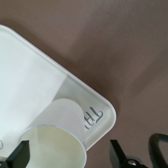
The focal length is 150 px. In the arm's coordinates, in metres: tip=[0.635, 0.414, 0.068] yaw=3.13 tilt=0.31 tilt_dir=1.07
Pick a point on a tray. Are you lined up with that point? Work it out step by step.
Tray: at (7, 74)
Where the gripper would land: (71, 134)
Gap right in the image ≈ -0.105 m
Gap up in the image ≈ 0.059 m
Image right, in the arm's axes = (cos(yaw), sin(yaw)) = (cos(3.13), sin(3.13)) = (-1.000, 0.012)
Image up, in the arm's axes = (-sin(yaw), cos(yaw)) = (-0.012, -1.000)
Move = gap right × image right + gap up × image up = -0.105 × (-1.000, 0.012) + 0.059 × (-0.012, -1.000) = (0.104, -0.060) m
New position = tip + move = (0.635, 0.414) + (0.104, -0.060) = (0.739, 0.354) m
Distance to move = √(0.104² + (-0.060)²) = 0.120 m
Lined up (within 0.02 m)? 0.120 ≥ 0.02, so no
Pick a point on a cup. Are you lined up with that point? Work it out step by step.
Cup: at (56, 145)
Where the gripper would land: (71, 134)
Gap right in the image ≈ -0.019 m
Gap up in the image ≈ -0.013 m
Image right, in the arm's axes = (cos(yaw), sin(yaw)) = (cos(3.13), sin(3.13)) = (-1.000, 0.012)
Image up, in the arm's axes = (-sin(yaw), cos(yaw)) = (-0.012, -1.000)
Move = gap right × image right + gap up × image up = -0.019 × (-1.000, 0.012) + (-0.013) × (-0.012, -1.000) = (0.019, 0.013) m
New position = tip + move = (0.635, 0.414) + (0.019, 0.013) = (0.654, 0.427) m
Distance to move = √(0.019² + 0.013²) = 0.023 m
Lined up (within 0.02 m)? 0.023 ≥ 0.02, so no
